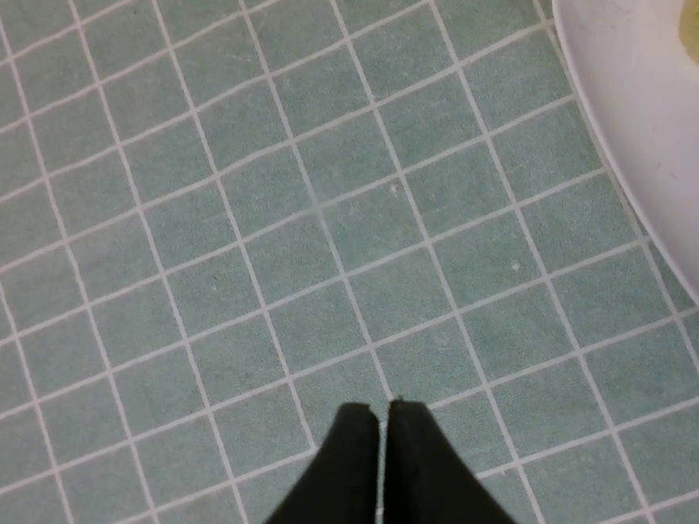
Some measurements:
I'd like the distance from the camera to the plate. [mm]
333 millimeters
